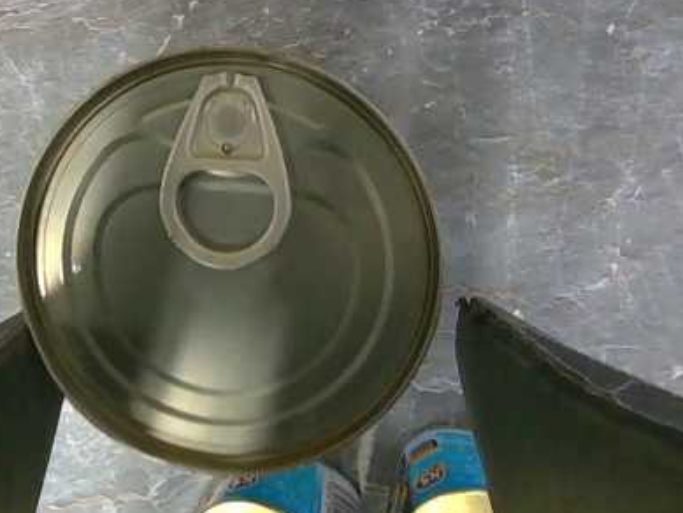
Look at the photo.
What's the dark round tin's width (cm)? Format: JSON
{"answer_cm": 7.3}

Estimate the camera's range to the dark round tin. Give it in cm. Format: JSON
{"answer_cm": 11.5}

